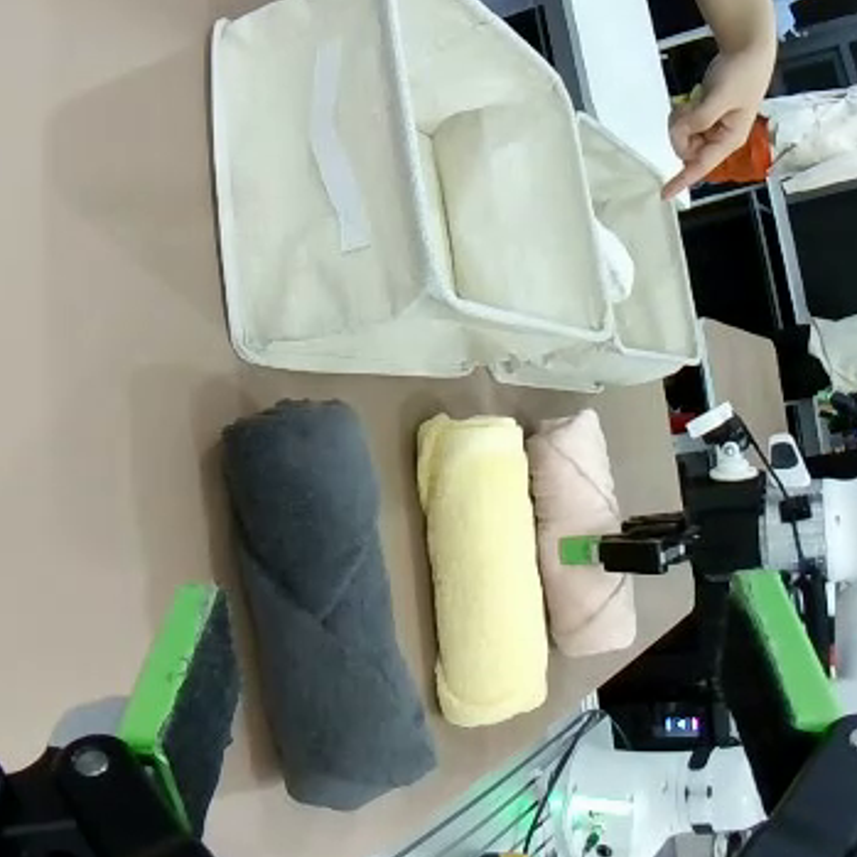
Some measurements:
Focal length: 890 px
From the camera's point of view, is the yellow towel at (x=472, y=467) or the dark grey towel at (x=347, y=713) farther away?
the yellow towel
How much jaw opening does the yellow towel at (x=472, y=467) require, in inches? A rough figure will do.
about 3 inches
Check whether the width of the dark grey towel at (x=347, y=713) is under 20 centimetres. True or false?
true
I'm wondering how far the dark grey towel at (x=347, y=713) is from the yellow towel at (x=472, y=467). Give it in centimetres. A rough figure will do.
about 22 centimetres
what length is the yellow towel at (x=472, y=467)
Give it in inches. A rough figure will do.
about 8 inches
